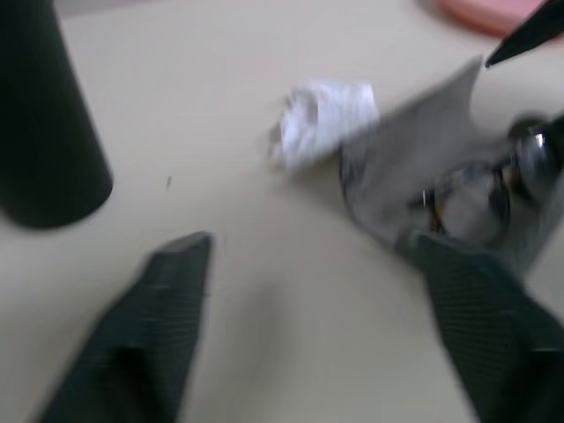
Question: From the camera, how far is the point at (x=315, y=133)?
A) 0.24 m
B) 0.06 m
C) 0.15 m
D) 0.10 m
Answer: A

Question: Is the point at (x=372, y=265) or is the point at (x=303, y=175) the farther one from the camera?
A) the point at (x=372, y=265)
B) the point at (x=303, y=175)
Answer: B

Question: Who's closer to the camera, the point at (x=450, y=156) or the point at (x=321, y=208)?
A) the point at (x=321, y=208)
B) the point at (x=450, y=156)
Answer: A

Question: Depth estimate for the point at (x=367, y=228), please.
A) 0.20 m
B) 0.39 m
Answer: A

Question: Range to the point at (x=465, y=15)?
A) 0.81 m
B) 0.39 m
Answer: B

